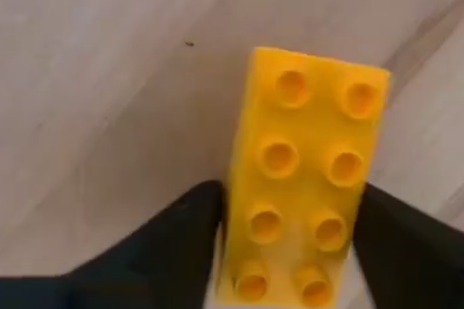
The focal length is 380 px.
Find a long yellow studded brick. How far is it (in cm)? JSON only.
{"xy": [306, 175], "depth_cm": 8.6}
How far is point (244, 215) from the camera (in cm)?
8.6
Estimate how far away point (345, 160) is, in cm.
8.6
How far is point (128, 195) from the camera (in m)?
0.102
